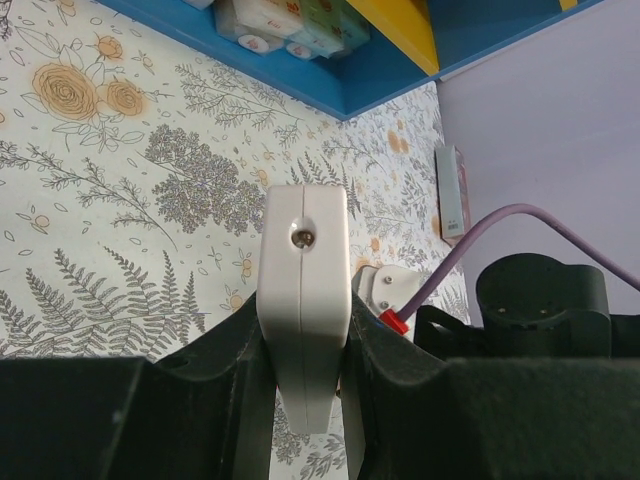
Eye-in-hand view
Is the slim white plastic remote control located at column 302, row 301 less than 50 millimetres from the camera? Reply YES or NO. NO.
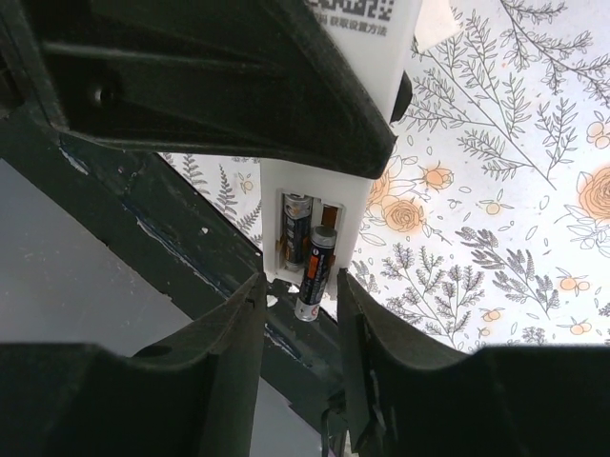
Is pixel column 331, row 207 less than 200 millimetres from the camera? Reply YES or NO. YES.
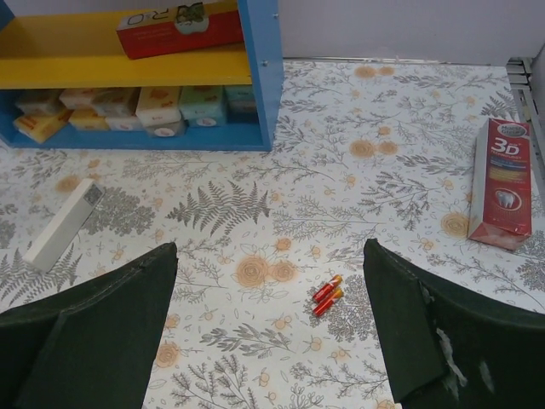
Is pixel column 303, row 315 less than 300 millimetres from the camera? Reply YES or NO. NO.
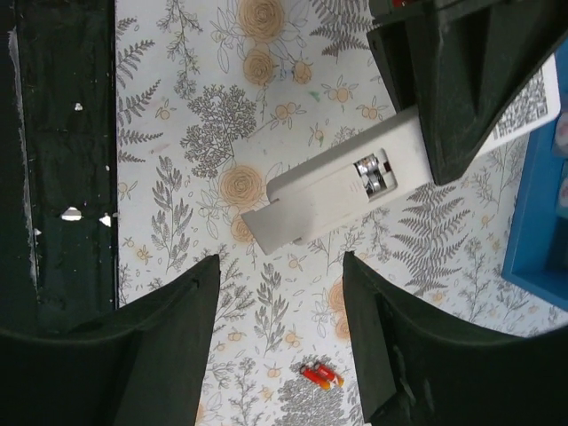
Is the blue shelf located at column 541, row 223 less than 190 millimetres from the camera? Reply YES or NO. NO.
